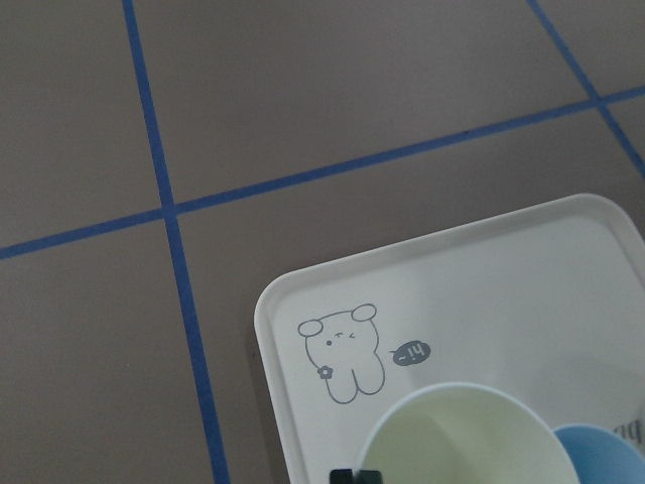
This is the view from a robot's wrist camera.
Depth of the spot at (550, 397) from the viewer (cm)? 34.5 cm.
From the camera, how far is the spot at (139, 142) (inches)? About 16.7 in.
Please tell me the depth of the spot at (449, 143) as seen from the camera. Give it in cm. That's 43.6 cm.
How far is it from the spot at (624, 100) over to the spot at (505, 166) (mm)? roughly 158 mm
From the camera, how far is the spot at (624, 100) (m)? Somewhere near 0.466 m.
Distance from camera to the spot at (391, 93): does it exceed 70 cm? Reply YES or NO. NO
